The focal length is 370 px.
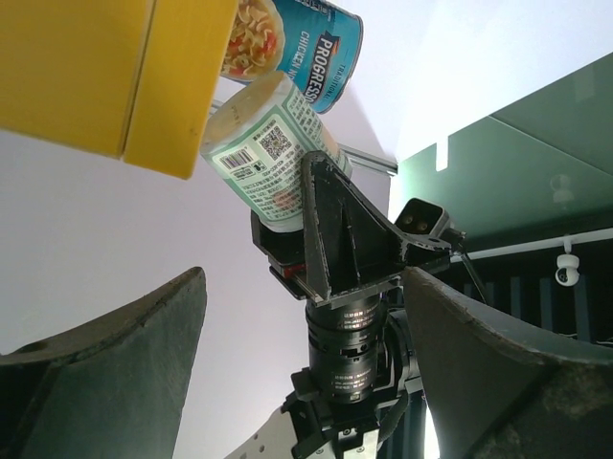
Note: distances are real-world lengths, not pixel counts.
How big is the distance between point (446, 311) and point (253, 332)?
2.480 ft

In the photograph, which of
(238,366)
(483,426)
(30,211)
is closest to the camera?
(483,426)

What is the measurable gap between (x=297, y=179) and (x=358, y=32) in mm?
159

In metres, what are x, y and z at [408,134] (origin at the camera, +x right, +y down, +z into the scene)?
(0.242, -0.235, 0.908)

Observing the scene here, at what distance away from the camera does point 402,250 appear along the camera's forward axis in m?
0.23

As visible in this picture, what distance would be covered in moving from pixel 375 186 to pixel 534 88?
1.382 ft

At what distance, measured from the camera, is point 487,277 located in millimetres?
2041

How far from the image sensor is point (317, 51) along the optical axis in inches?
10.99

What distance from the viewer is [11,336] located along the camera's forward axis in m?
0.63

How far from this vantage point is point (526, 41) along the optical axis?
0.60m

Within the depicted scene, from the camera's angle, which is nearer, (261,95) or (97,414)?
(97,414)

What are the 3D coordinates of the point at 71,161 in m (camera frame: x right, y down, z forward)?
(-0.464, -0.135, 0.719)

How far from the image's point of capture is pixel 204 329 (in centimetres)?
77.0

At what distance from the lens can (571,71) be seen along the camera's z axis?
25.65 inches

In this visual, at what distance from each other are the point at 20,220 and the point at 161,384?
0.74 metres

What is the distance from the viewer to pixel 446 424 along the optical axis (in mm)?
102

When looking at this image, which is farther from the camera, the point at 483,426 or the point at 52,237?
the point at 52,237
